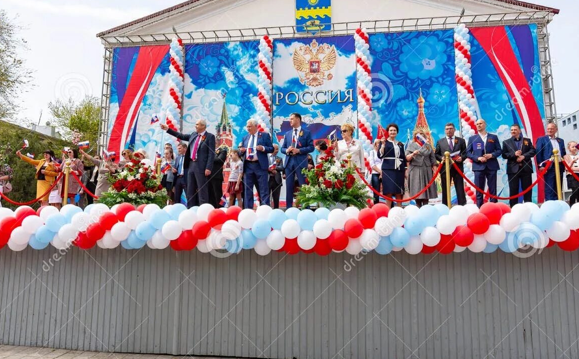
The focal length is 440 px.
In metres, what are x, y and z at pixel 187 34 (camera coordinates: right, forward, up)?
(-3.31, 14.36, 4.68)

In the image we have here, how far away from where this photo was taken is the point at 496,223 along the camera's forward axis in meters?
4.26

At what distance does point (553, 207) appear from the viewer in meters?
4.16

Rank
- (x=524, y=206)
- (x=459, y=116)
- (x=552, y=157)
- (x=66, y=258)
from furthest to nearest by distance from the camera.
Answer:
(x=459, y=116) > (x=552, y=157) > (x=66, y=258) > (x=524, y=206)

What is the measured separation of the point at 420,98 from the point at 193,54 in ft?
20.4

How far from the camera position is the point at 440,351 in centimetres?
447

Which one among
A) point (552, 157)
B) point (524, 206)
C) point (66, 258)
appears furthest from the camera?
point (552, 157)

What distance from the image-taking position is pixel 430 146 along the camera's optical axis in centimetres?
727

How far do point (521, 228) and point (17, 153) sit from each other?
758 centimetres

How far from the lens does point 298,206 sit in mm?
5988

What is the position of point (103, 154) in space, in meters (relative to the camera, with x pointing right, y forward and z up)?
(-4.82, 11.53, 0.65)

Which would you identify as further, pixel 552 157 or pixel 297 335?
pixel 552 157

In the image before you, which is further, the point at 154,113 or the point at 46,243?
the point at 154,113

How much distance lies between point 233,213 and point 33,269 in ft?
8.27

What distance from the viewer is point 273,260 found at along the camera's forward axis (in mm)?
4782

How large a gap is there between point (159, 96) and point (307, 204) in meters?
7.94

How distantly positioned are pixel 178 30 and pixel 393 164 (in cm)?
1015

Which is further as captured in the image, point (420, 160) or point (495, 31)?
point (495, 31)

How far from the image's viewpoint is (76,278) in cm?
503

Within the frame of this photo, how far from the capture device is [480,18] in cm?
1364

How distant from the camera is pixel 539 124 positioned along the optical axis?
10499mm

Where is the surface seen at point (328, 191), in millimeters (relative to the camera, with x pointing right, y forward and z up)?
(504, 5650, -156)

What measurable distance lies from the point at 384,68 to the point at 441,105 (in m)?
1.69
